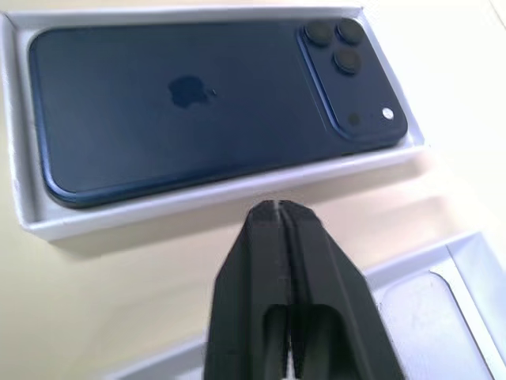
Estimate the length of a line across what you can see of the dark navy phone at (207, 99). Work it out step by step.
True size ≈ 17.1 cm
Edge pixels: (36, 122), (386, 77)
Size in pixels = √((386 − 36)² + (122 − 77)²) = 353 px
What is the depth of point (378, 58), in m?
0.175
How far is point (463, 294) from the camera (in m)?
0.147
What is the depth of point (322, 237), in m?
0.072
